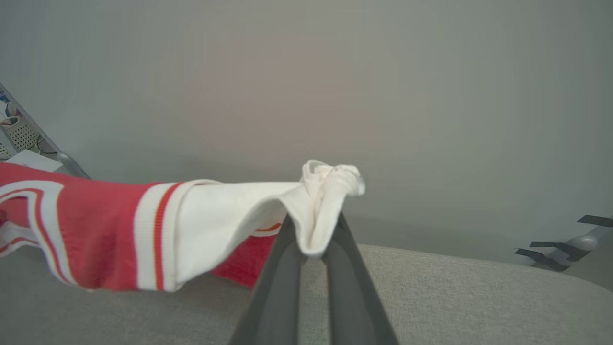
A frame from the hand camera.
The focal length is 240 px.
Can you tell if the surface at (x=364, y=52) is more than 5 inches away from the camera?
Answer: yes
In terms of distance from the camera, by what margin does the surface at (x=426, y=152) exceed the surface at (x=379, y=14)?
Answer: 4.0 inches
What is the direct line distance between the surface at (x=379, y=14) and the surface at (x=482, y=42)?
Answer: 4.3 inches
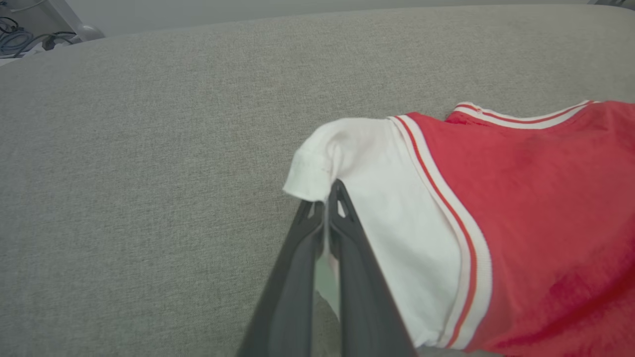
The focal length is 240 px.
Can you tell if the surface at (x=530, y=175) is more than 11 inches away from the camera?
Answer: no
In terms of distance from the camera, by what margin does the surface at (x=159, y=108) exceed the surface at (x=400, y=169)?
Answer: 1.7 inches
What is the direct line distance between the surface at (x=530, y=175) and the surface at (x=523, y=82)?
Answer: 4.9 inches
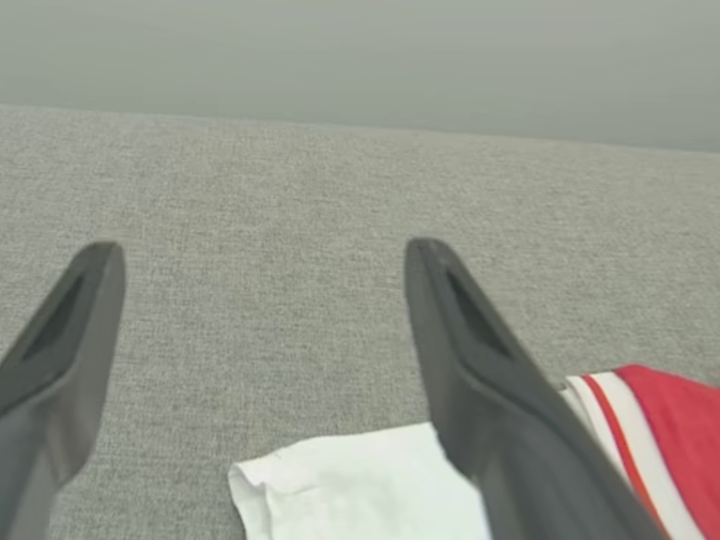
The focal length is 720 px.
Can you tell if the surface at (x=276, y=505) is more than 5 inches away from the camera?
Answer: yes
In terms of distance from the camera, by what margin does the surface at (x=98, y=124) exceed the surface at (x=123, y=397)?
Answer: 6.0 inches
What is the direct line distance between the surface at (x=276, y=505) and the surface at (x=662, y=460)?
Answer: 4.7 inches
